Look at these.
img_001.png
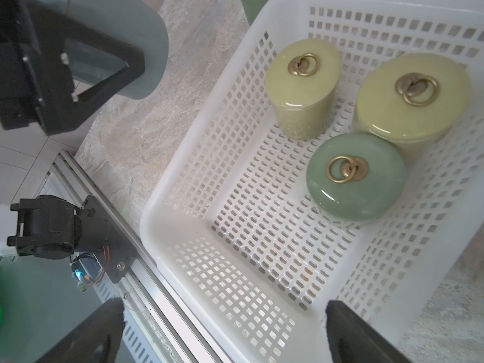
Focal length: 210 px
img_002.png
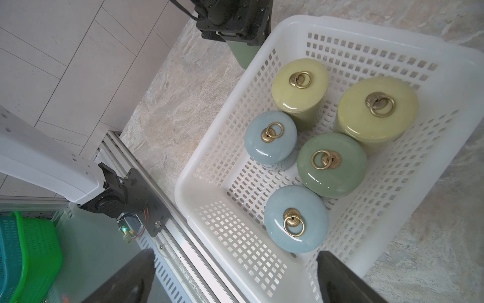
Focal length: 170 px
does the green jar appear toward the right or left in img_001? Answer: Right
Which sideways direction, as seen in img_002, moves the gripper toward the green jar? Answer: Right
